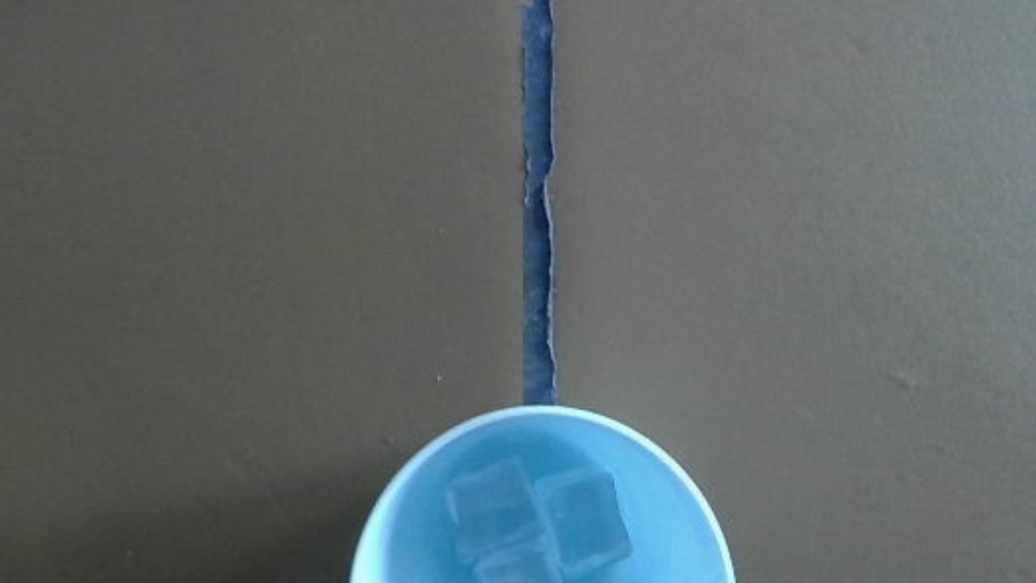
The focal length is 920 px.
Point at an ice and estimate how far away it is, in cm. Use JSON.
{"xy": [579, 500], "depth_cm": 25.7}
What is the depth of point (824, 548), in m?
0.263
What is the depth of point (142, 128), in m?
0.284
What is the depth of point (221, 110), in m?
0.284
